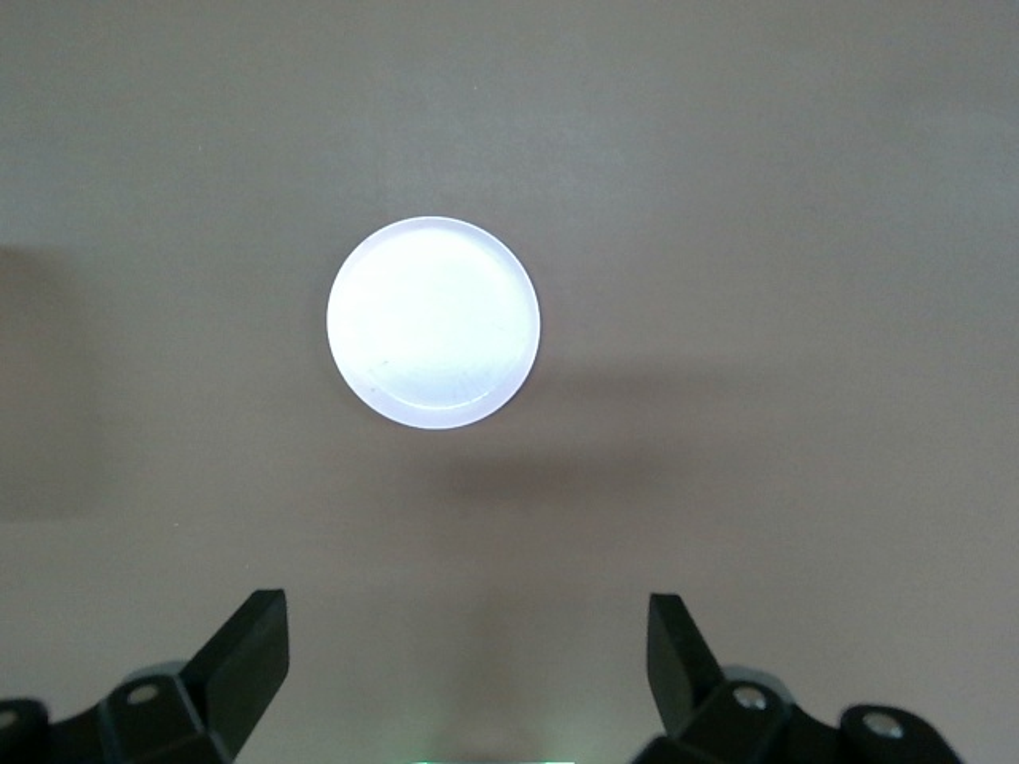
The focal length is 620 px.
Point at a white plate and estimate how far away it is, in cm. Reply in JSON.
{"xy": [433, 322], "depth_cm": 54.9}
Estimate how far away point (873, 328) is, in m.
0.552
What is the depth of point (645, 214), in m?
0.533
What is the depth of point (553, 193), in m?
0.530
